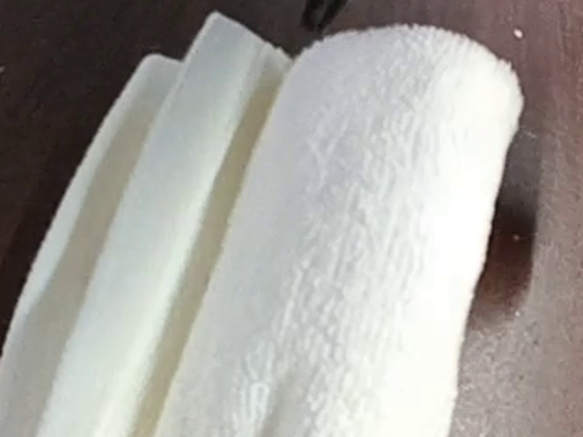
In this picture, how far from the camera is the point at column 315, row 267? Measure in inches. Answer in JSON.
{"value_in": 3.7}
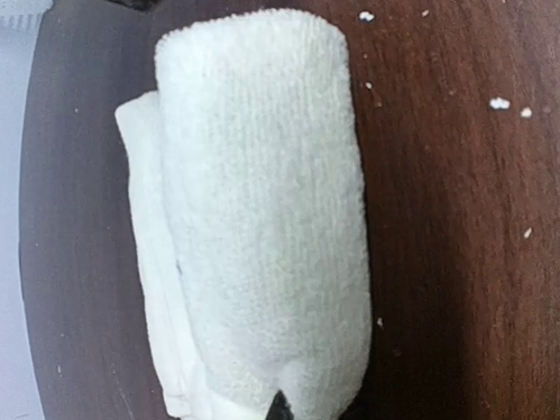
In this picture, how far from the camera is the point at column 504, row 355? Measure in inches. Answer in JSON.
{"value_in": 2.9}
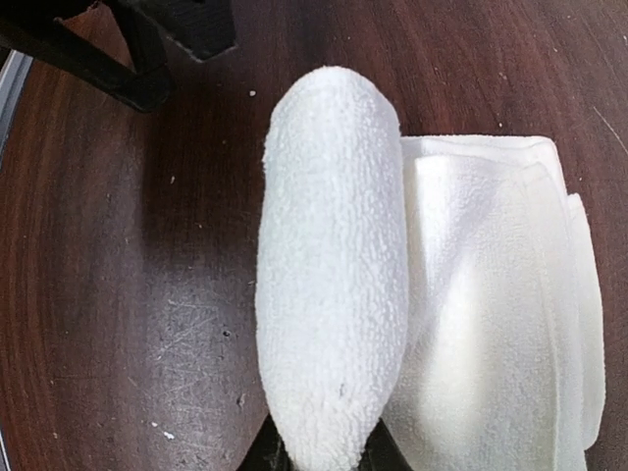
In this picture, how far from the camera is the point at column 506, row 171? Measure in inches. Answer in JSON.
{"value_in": 3.8}
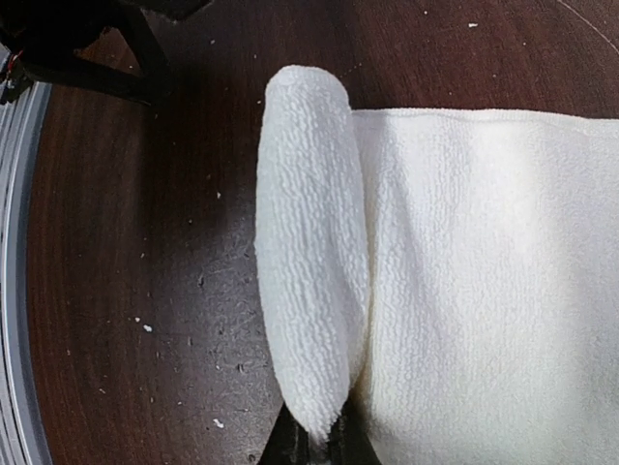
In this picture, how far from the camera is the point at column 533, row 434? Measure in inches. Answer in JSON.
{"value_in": 2.8}
